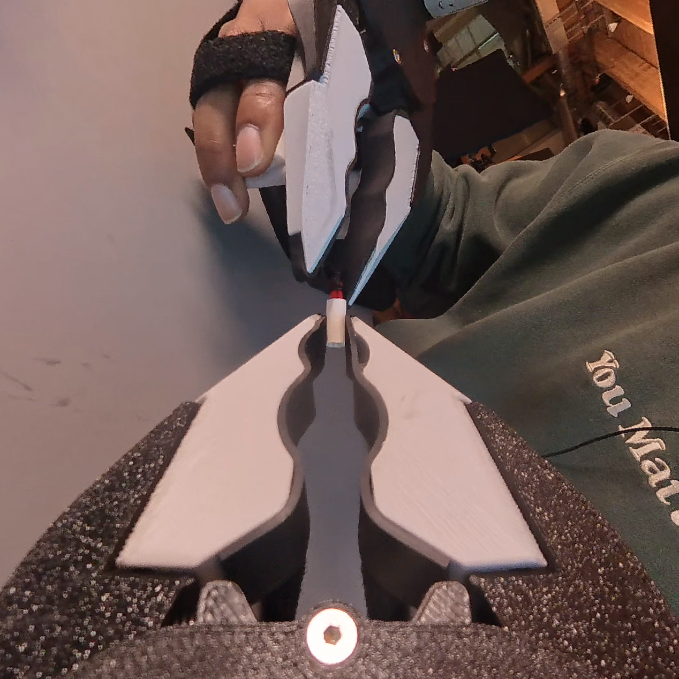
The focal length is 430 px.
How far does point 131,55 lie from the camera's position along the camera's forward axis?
27.9cm

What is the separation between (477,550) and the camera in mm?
64

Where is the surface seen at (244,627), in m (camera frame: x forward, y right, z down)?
(0.051, -0.012, 0.036)

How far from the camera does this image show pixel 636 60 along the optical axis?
507.6 centimetres

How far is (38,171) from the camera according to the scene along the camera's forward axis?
18.0 centimetres

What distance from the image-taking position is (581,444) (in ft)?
0.80

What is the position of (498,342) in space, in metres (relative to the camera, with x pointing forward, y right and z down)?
(0.302, 0.113, 0.005)

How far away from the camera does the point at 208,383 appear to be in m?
0.20

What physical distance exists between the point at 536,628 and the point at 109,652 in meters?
0.05

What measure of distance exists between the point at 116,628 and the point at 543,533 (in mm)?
63

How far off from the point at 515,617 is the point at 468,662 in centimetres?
1.2

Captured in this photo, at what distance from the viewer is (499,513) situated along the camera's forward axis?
0.229 ft

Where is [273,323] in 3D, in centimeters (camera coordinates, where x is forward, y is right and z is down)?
(26.8, -4.0, -0.8)

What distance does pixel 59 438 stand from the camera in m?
0.14

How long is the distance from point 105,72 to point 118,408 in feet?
0.65

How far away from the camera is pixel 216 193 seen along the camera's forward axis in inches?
7.03
